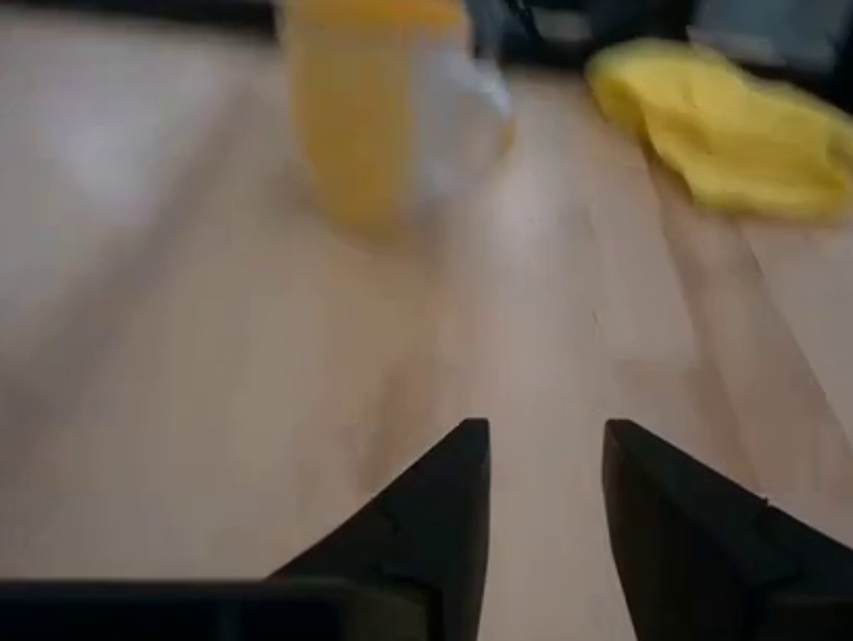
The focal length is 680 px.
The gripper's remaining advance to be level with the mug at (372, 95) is 0.213 m.
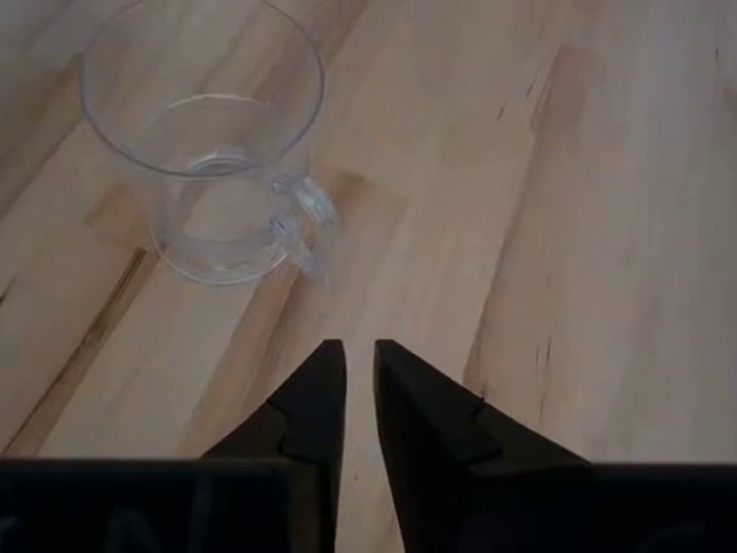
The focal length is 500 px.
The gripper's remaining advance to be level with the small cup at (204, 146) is 0.146 m.
